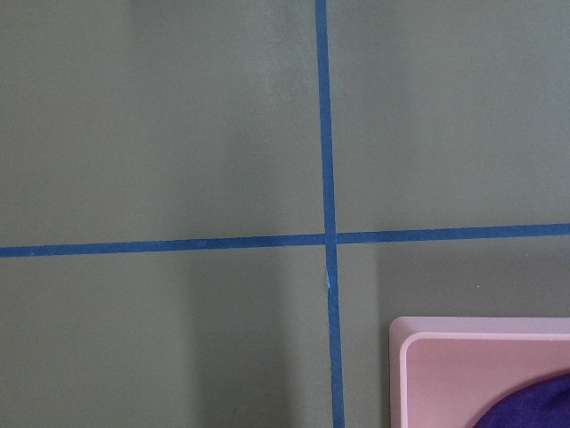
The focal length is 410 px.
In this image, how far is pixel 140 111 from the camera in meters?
0.395

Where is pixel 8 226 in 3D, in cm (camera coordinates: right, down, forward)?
(-27.2, 1.4, 40.3)

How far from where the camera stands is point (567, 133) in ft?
1.188

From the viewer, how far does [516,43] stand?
1.209 feet

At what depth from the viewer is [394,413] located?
0.337 metres

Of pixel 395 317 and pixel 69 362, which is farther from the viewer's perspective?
pixel 69 362

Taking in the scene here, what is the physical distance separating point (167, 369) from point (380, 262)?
0.222m

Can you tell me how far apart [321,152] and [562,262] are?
23.2 cm

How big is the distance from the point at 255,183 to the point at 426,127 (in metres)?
0.164

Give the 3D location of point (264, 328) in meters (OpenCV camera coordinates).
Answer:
(-0.019, 0.107, 0.379)

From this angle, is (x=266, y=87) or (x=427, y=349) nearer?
(x=427, y=349)

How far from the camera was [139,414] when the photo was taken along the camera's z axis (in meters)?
0.386

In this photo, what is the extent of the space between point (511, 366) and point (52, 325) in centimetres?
42.4

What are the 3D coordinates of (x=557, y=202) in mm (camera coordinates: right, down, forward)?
(240, -8, 361)

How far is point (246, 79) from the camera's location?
388mm

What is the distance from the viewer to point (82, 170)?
398 mm

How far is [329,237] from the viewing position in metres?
0.377

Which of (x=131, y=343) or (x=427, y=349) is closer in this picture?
(x=427, y=349)

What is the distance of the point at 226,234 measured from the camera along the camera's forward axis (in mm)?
385

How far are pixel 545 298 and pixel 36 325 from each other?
0.472 metres

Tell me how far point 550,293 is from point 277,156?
0.889 feet
